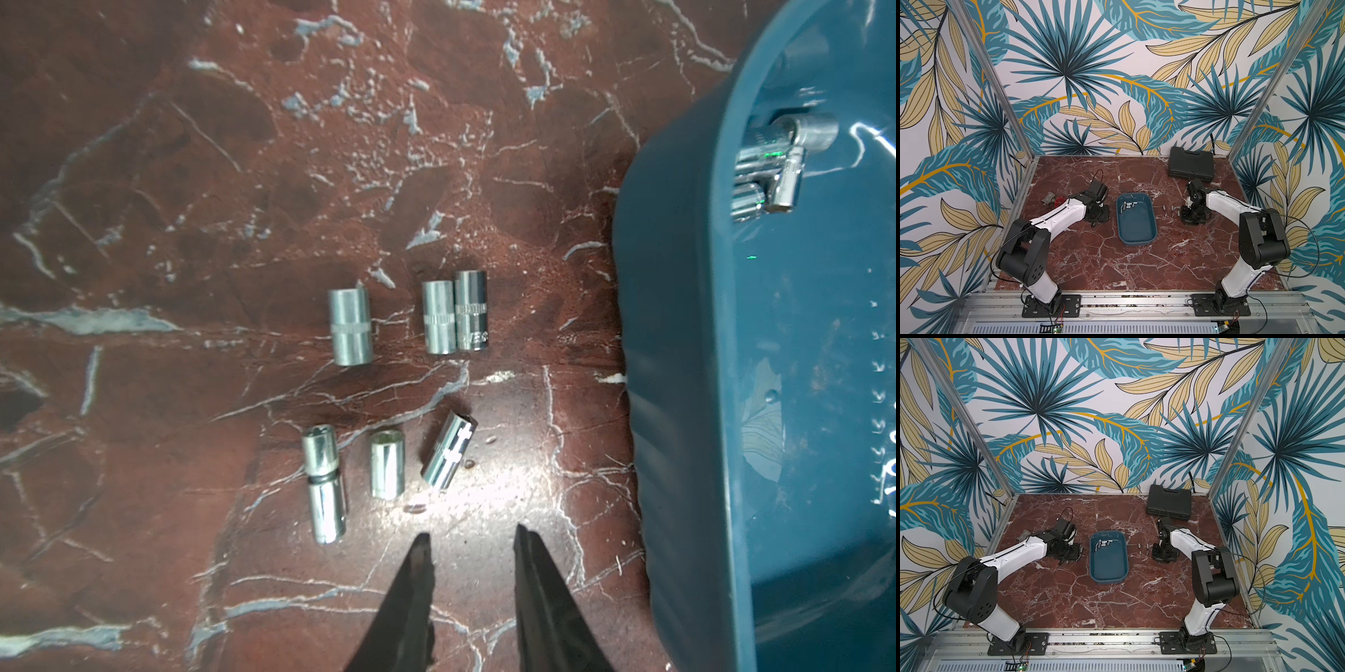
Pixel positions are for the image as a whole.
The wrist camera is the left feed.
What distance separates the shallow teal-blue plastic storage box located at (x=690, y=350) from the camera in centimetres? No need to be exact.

9 cm

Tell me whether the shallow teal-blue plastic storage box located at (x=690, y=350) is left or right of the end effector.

Right

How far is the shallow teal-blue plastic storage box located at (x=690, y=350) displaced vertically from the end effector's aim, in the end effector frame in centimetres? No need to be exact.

Up by 4 cm

